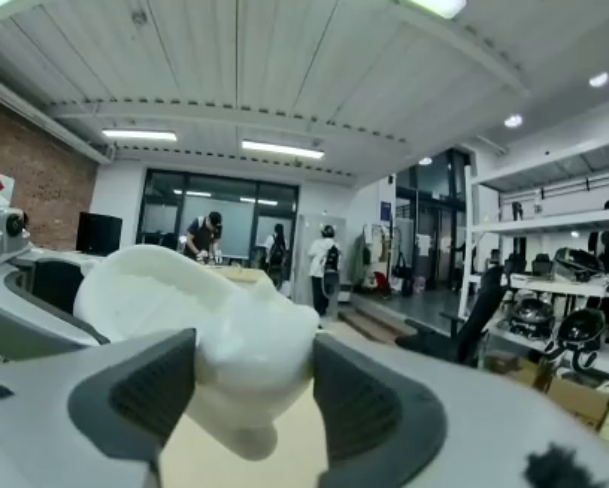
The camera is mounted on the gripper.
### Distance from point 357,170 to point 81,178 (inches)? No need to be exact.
Roughly 228 in.

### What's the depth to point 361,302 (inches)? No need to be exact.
Roughly 177 in.

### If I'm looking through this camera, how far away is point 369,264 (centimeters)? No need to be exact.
Roughly 505 cm.

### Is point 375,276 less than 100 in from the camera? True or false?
False.

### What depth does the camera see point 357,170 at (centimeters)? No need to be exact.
Roughly 480 cm.

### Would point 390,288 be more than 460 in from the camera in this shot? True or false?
False.

